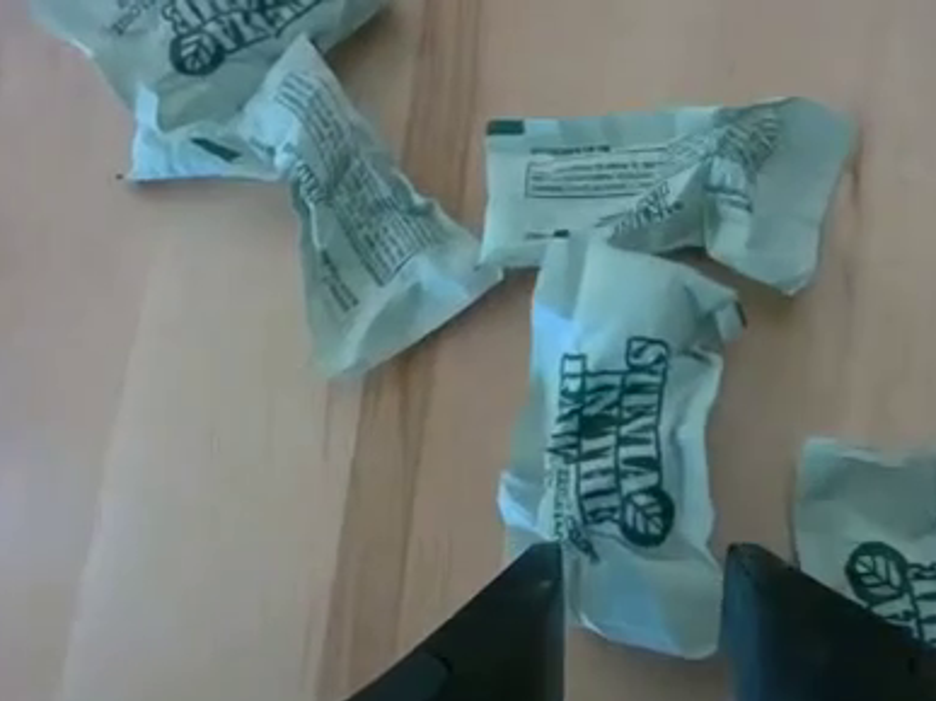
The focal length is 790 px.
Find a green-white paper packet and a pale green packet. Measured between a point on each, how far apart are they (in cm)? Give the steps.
Green-white paper packet: at (603, 487), depth ≈ 10.7 cm
Pale green packet: at (915, 523), depth ≈ 10.2 cm
Difference in the image plane ≈ 4.1 cm
Depth difference = 10.7 - 10.2 = 0.5 cm
Straight-line distance = √(difference in the image plane² + depth difference²) = √(4.1² + 0.5²) = 4.1 cm
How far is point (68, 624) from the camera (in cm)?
12.4
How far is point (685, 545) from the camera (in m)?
0.104
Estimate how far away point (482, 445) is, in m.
0.120
